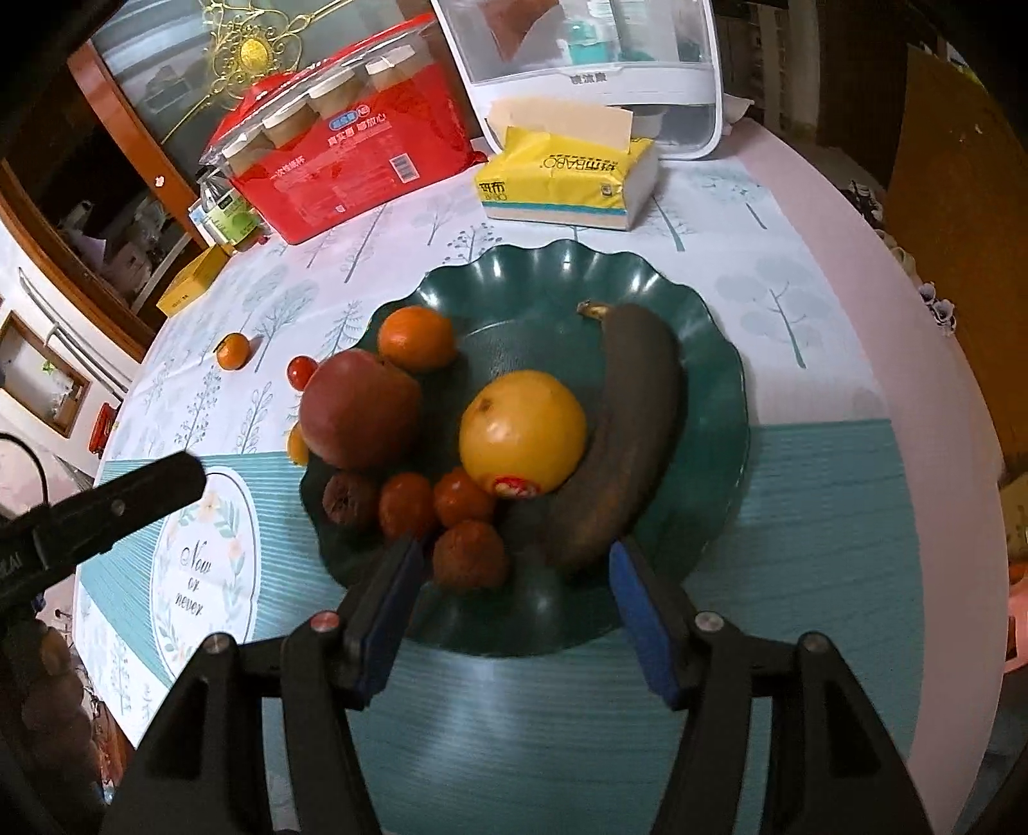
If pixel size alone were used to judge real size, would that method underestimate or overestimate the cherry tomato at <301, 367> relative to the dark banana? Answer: underestimate
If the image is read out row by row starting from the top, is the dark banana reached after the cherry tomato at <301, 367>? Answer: yes
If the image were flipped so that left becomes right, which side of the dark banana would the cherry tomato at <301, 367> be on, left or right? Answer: right
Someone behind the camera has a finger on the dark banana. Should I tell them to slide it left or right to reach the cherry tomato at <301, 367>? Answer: left
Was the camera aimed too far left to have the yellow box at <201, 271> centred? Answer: no
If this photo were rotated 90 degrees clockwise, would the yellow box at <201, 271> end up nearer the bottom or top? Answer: top
